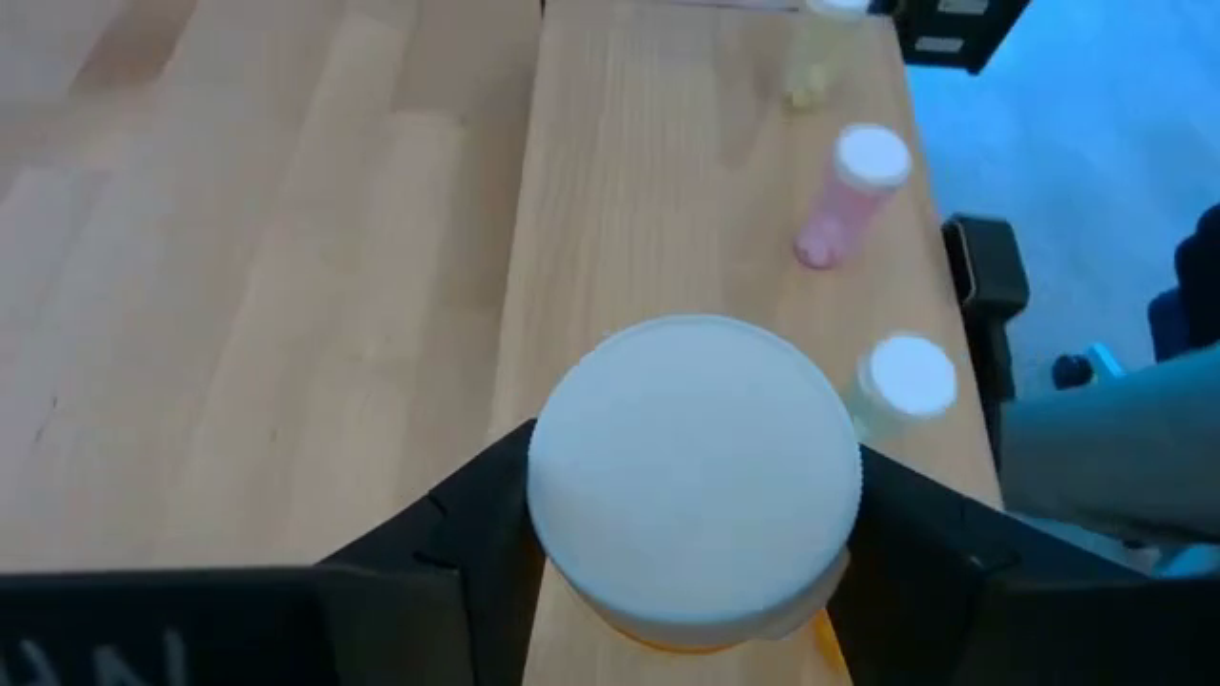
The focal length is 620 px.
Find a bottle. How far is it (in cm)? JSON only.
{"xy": [820, 50], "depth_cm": 28.3}
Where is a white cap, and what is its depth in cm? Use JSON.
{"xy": [870, 149], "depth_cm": 22.3}
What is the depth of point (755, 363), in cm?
8.8
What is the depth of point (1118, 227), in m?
1.39
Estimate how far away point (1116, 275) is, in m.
1.32
